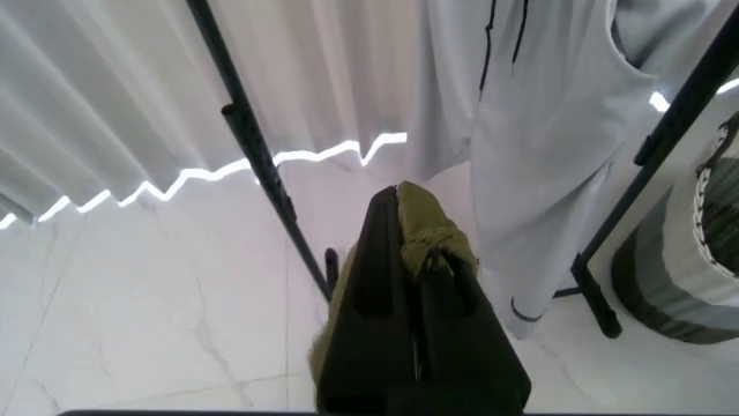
Relative to the camera, is the surface at <50, 118> farther off than the surface at <244, 132>? (Y/N) Y
Relative to the camera, is the surface at <222, 319> farther off than the surface at <223, 145>? (Y/N) N
Relative to the camera, is the surface at <120, 275> farther off than the surface at <560, 312>? (Y/N) Y
Give the depth of the surface at <29, 362> relative to the camera. That's 1.108 metres.
